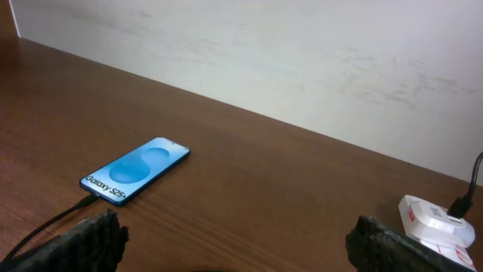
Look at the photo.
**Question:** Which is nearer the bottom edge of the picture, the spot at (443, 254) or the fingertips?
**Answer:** the spot at (443, 254)

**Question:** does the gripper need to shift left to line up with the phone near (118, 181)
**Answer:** yep

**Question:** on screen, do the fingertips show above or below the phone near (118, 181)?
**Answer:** below

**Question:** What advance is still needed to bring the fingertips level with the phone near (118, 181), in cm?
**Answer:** 20.8 cm

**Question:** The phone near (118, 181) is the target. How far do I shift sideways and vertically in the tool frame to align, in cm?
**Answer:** 16.9 cm left, then 12.8 cm down

